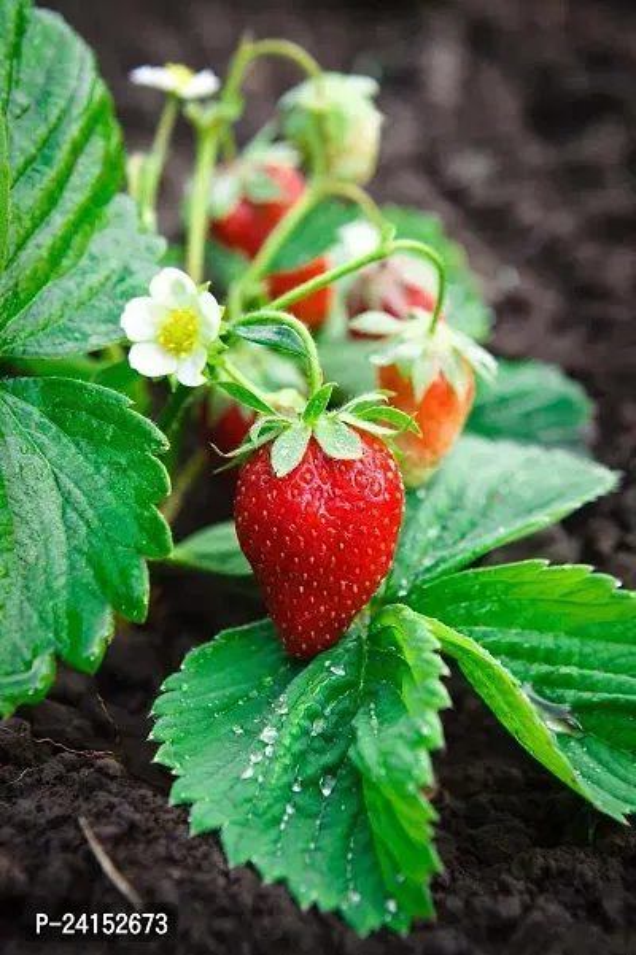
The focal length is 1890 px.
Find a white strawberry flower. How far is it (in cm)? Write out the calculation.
Location: (172, 328)
Opposite edges: (169, 374), (175, 269)
Size in the image = √((175 − 169)² + (374 − 269)²) = 105 px
Actual size ≈ 1.8 cm
Depth = focal length × actual size ÷ size in the image = 1890 × 1.8 ÷ 105 = 32.4 cm
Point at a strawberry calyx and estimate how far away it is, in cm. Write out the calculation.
Location: (315, 425)
Opposite edges: (224, 455), (414, 421)
Size in the image = √((414 − 224)² + (455 − 421)²) = 193 px
Actual size ≈ 3.3 cm
Depth = focal length × actual size ÷ size in the image = 1890 × 3.3 ÷ 193 = 32.3 cm
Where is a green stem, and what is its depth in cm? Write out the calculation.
Location: (361, 264)
Opposite edges: (271, 302), (441, 259)
Size in the image = √((441 − 271)² + (302 − 259)²) = 175 px
Actual size ≈ 3.1 cm
Depth = focal length × actual size ÷ size in the image = 1890 × 3.1 ÷ 175 = 33.5 cm
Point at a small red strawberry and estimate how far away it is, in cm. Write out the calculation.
Location: (320, 515)
Opposite edges: (301, 655), (329, 385)
Size in the image = √((329 − 301)² + (655 − 385)²) = 271 px
Actual size ≈ 4.6 cm
Depth = focal length × actual size ÷ size in the image = 1890 × 4.6 ÷ 271 = 32.1 cm
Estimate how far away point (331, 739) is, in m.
0.317
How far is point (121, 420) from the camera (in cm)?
32.3
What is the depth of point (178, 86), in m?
0.390
